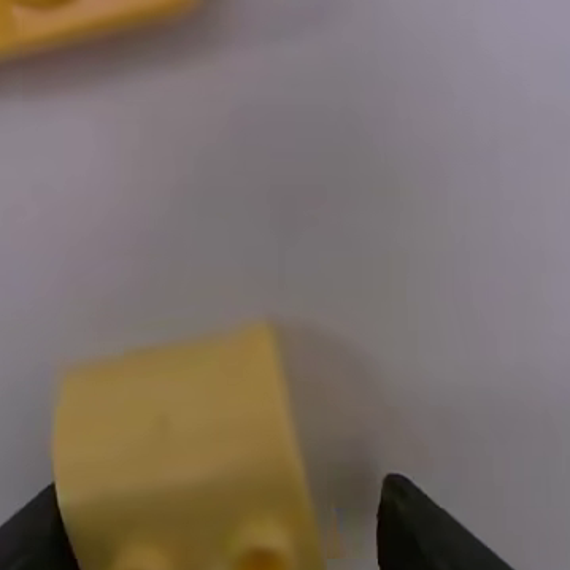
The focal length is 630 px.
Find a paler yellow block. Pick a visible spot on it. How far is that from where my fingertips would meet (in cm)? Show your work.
Where the fingertips would meet: at (232, 515), depth ≈ 9.5 cm
Paler yellow block: at (178, 466), depth ≈ 7.7 cm
Forward = object depth - fingertip depth = 7.7 - 9.5 = -1.8 cm
Right of the fingertips ≈ -0.7 cm
Down from the fingertips ≈ -1.3 cm
Straight-line distance = √(forward² + right² + down²) = √((-1.8)² + (-0.7)² + (-1.3)²) = 2.3 cm
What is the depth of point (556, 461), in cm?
9.7
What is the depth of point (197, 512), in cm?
7.7
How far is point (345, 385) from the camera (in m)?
0.095
